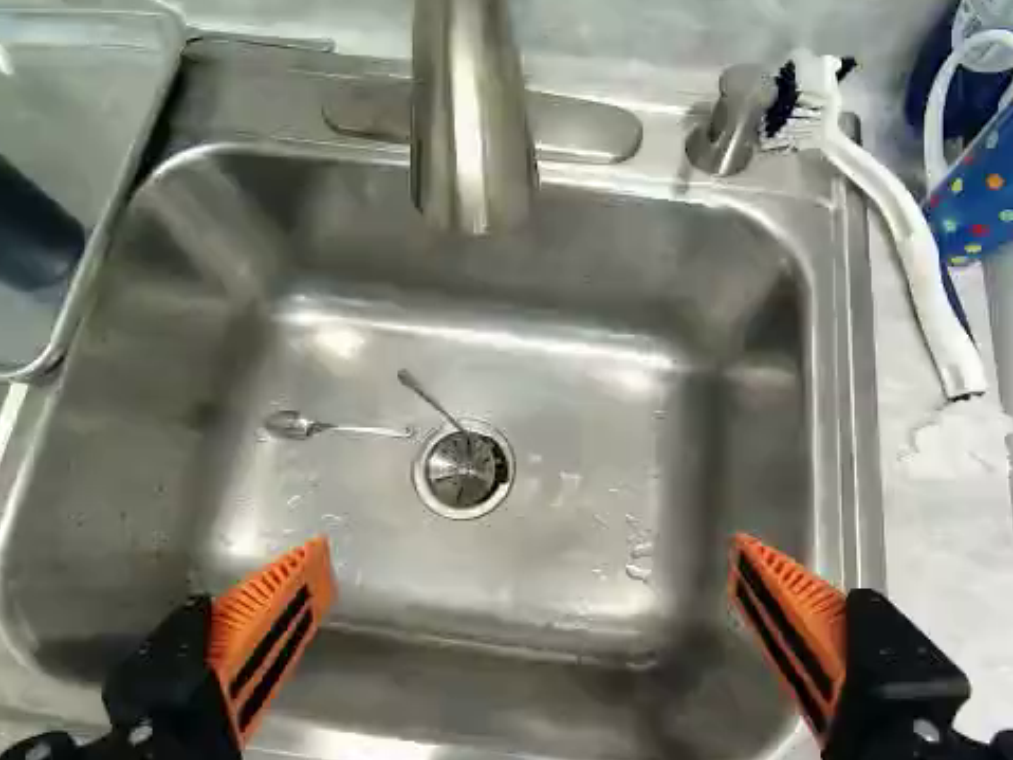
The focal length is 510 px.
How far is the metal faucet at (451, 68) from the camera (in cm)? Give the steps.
Real size ≈ 4.0 cm
Opposite edges: (413, 68), (521, 68)
Size in the image = 521 - 413 = 108 px
Distance from the camera = focal length · real size / size in the image = 510 · 4.0 / 108 = 18.9 cm
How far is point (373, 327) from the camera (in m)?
0.59
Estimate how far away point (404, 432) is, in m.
0.57
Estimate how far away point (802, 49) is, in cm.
37.6
